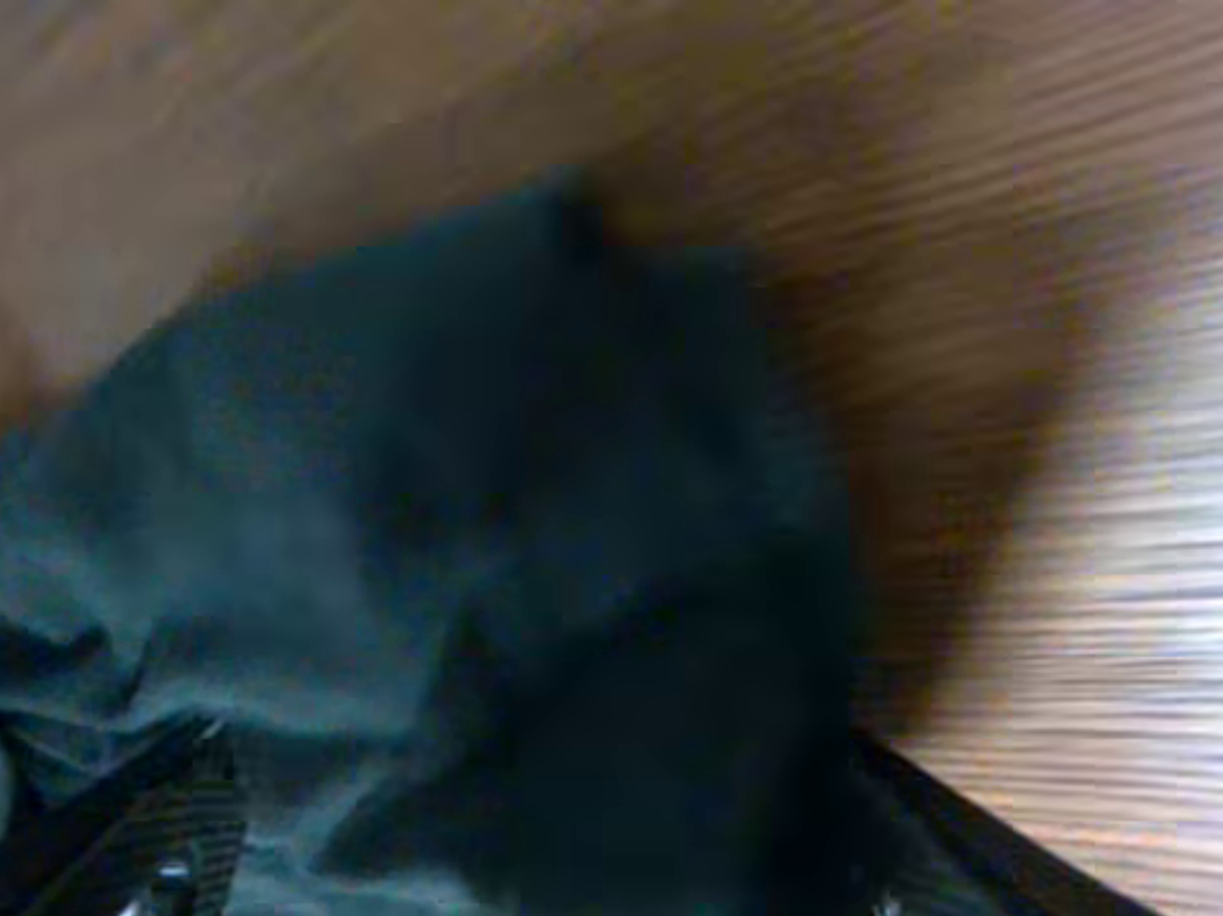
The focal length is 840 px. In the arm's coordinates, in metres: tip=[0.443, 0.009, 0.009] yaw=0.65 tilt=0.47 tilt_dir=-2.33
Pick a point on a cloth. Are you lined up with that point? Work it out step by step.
Cloth: pixel (421, 527)
Where the gripper would land: (527, 740)
Gap right in the image ≈ -0.017 m
Gap up in the image ≈ 0.023 m
Image right, in the arm's axes = (cos(yaw), sin(yaw)) = (cos(0.65), sin(0.65)) = (0.796, 0.605)
Image up, in the arm's axes = (-sin(yaw), cos(yaw)) = (-0.605, 0.796)
Move = gap right × image right + gap up × image up = -0.017 × (0.796, 0.605) + 0.023 × (-0.605, 0.796) = (-0.027, 0.008) m
Target = tip + move = (0.443, 0.009) + (-0.027, 0.008) = (0.416, 0.017) m
Length of the move = √((-0.027)² + 0.008²) = 0.028 m
Lined up (within 0.02 m)? 0.028 ≥ 0.02, so no
